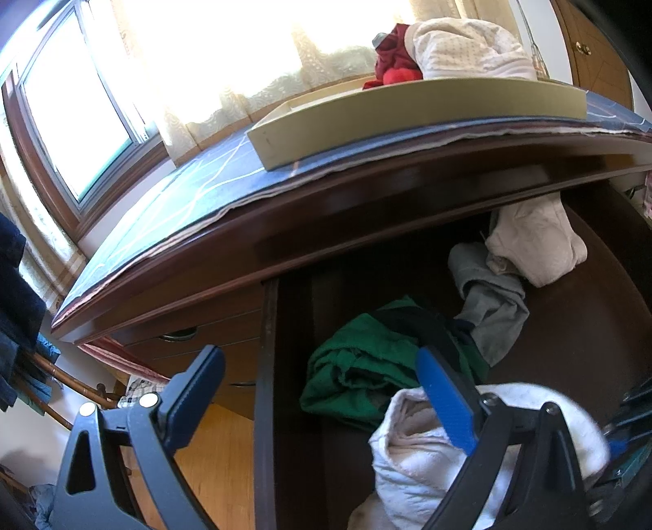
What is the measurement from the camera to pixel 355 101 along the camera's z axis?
0.120 meters

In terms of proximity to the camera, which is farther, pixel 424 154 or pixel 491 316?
pixel 491 316

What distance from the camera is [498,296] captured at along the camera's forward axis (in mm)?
180

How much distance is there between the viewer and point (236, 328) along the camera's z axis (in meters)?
0.261

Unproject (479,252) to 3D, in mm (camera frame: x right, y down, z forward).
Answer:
(147, -23, 198)

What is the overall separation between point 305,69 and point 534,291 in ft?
2.142

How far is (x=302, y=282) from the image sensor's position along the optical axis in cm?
25.6

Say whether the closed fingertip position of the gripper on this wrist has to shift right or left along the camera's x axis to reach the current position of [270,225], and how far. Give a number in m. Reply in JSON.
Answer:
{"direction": "left", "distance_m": 0.027}

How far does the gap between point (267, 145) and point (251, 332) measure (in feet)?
0.653

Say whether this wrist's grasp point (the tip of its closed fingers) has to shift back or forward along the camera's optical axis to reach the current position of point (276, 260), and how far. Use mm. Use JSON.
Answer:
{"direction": "forward", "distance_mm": 36}

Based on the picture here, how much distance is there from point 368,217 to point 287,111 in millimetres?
255

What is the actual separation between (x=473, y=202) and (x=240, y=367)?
0.350 meters

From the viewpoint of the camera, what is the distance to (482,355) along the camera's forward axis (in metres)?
0.161

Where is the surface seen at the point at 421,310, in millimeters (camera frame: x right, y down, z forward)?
(69, 22, 159)

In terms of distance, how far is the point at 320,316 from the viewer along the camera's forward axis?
0.250 metres

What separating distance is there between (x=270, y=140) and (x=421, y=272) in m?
0.188

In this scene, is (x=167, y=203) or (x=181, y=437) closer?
(x=181, y=437)

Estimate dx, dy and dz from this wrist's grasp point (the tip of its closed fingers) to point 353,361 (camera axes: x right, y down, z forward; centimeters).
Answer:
(1.9, 1.4, 0.9)

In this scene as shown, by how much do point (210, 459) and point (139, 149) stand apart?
3.714 feet

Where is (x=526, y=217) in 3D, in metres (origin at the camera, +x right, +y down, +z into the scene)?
(0.210, -0.062, 0.185)

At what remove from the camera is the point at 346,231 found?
15.0 cm

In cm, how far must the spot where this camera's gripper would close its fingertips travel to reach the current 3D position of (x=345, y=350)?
2.3

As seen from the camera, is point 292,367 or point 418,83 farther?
point 292,367

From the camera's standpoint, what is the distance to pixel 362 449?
0.151 m

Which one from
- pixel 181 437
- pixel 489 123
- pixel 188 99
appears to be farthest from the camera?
pixel 188 99

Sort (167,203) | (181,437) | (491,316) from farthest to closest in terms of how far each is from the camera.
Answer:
(167,203)
(491,316)
(181,437)

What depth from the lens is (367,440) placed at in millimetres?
155
